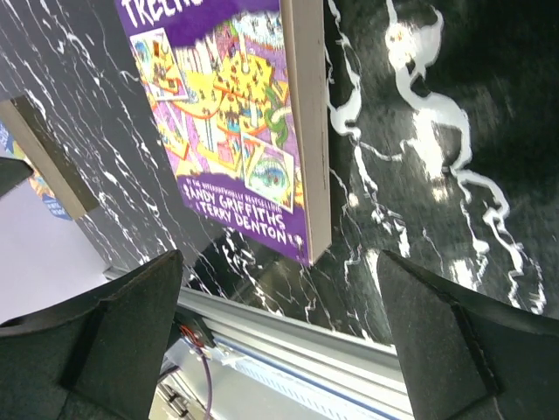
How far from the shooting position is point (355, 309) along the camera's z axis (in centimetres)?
26.0

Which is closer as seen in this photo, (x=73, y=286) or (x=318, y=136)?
(x=318, y=136)

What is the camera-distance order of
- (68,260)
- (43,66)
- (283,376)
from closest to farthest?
(43,66)
(283,376)
(68,260)

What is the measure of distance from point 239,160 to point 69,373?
0.149 m

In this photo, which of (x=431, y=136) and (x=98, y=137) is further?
(x=98, y=137)

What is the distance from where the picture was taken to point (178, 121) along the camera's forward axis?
0.223 meters

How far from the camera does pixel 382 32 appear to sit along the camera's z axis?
0.459ft

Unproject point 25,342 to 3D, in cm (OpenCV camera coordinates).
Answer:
(-4.5, 2.3, 5.9)

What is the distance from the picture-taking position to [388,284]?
135mm

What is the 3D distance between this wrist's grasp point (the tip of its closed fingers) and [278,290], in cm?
17.6

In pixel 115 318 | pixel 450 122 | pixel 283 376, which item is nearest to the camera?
pixel 115 318

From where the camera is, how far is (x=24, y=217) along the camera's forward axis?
678mm

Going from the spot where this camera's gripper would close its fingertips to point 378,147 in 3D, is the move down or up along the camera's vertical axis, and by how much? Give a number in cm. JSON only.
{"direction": "up", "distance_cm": 5.3}

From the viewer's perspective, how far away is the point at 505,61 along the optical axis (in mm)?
120

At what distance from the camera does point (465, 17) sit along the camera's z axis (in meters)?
0.120

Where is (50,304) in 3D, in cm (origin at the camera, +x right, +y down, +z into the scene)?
(-49.6, 19.2, 72.1)

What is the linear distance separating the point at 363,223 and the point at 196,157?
4.71 inches

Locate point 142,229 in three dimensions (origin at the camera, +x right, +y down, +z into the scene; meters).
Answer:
(-0.186, 0.021, 0.452)

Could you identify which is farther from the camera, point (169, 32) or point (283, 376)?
point (283, 376)

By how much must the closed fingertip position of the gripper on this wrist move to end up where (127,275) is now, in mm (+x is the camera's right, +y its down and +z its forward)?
(-50, 1, -36)

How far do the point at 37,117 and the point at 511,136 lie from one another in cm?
54.5

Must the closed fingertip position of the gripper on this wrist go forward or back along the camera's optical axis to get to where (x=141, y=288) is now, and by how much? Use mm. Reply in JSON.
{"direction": "back", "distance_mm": 42}

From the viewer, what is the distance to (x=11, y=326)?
7.2cm

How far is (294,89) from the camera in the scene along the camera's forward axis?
15.1cm

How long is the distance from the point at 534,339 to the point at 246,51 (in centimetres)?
14.9

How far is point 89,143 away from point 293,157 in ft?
1.081

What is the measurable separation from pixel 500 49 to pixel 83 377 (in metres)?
0.160
